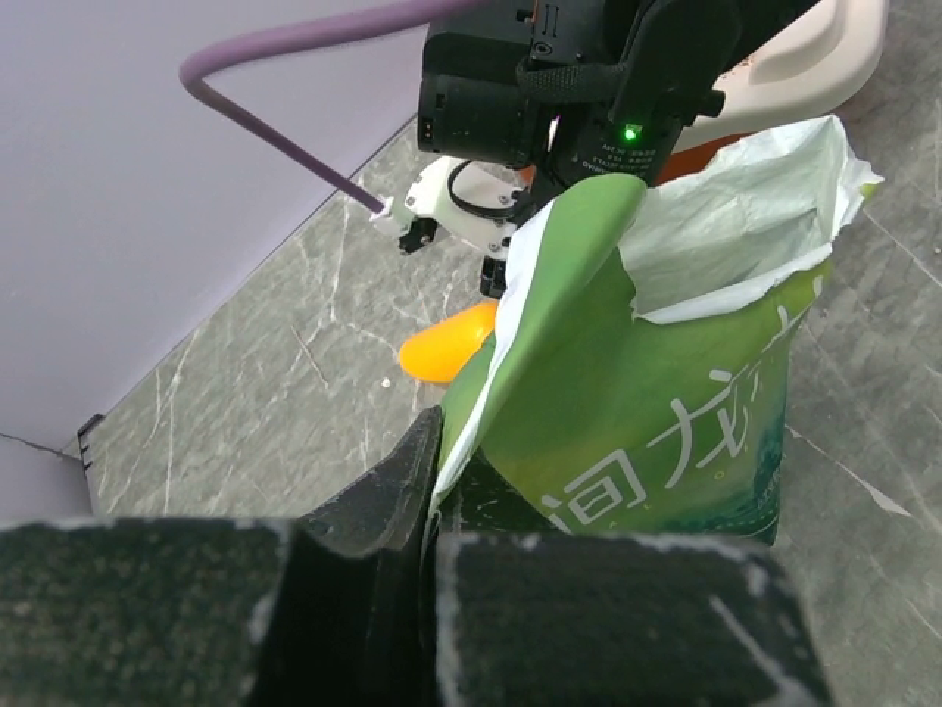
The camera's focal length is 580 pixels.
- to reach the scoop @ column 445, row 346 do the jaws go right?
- No
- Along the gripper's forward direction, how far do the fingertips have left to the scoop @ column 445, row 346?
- 219 mm
